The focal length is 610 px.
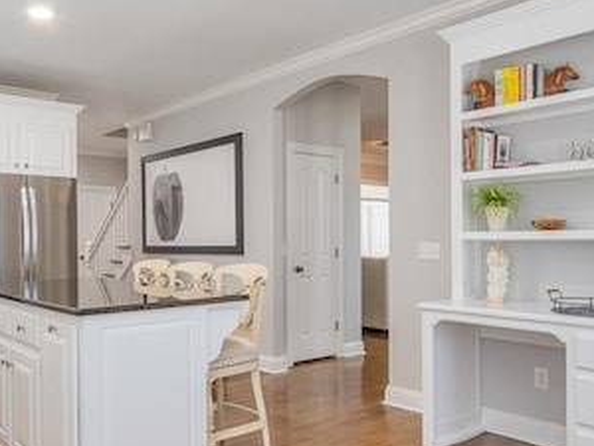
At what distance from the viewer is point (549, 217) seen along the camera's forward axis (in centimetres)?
358

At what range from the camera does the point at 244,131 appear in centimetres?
556

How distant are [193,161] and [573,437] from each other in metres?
4.21

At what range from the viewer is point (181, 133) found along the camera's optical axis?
6315 millimetres

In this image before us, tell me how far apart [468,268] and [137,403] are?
2.09 metres

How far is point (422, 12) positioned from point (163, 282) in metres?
2.41

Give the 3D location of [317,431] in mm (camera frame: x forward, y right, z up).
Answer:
(3690, 110, -1257)

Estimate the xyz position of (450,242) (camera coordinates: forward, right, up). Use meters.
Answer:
(3.99, 0.94, -0.13)

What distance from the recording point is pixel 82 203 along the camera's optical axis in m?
9.22

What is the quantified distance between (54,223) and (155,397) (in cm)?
301

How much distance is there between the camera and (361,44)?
4.57 meters

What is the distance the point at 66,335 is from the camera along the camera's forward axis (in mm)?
2388

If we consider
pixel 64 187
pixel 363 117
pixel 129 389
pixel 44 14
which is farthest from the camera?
pixel 363 117

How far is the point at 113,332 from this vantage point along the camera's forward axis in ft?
7.91

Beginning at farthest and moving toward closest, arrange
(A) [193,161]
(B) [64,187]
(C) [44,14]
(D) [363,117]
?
(D) [363,117] → (A) [193,161] → (B) [64,187] → (C) [44,14]

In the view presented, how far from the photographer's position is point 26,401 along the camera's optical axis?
2.70 m

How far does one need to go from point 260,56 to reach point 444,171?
1797mm

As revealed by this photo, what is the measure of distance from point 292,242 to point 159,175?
1.88 meters

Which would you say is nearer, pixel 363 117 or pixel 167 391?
pixel 167 391

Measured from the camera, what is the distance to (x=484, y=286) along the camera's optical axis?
3.74 metres

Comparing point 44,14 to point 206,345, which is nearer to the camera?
point 206,345

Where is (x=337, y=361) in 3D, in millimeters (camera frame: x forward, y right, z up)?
(5740, 351, -1295)

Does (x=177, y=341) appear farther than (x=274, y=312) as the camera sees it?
No
